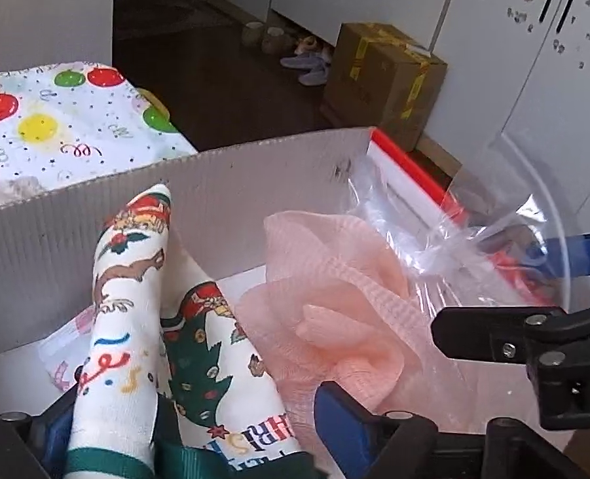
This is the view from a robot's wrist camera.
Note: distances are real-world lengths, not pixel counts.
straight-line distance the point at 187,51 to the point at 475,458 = 8 ft
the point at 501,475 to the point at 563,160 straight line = 6 ft
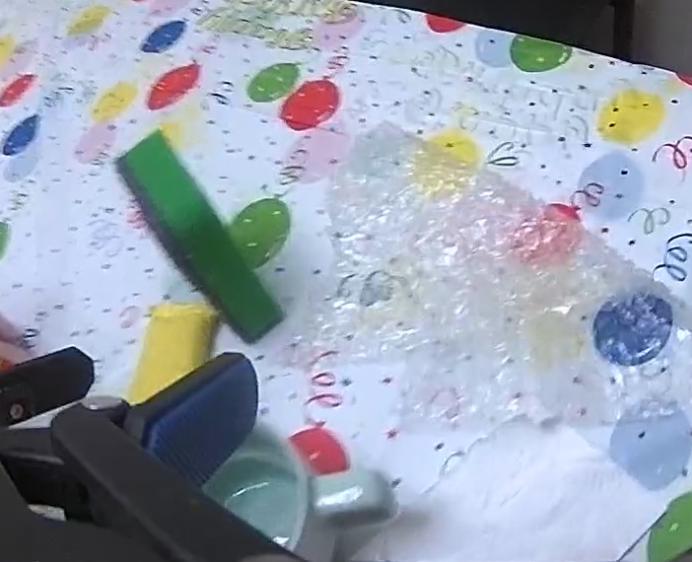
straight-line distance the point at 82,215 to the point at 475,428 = 1 ft
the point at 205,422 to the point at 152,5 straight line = 2 ft
